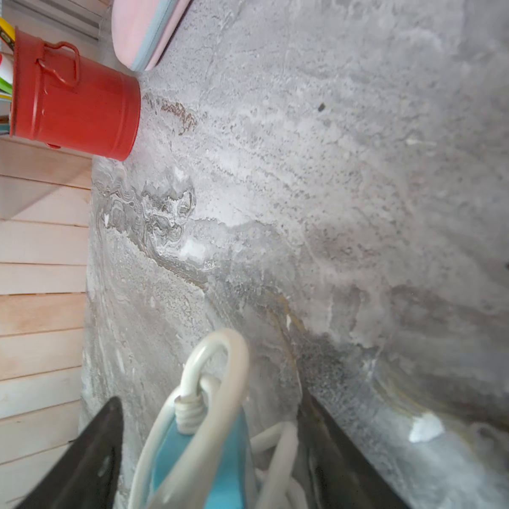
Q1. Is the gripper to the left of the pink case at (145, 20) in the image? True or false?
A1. False

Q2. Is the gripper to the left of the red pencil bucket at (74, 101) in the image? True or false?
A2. False

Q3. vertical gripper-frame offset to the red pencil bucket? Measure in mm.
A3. Up by 86 millimetres

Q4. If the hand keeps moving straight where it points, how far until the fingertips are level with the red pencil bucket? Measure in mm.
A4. 245 millimetres

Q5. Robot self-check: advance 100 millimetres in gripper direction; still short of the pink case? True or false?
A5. True

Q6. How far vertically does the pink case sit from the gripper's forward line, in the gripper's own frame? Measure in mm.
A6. Up by 141 millimetres

